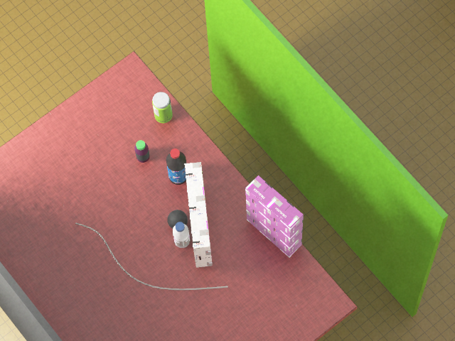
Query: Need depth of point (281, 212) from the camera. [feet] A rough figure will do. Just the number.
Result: 15
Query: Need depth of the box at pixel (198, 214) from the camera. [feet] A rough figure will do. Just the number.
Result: 15
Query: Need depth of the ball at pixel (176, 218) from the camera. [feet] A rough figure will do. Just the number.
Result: 16
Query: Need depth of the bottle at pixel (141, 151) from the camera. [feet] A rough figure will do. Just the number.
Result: 16
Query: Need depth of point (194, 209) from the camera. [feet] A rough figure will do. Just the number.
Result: 15
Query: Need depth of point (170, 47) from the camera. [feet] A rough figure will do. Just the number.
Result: 20
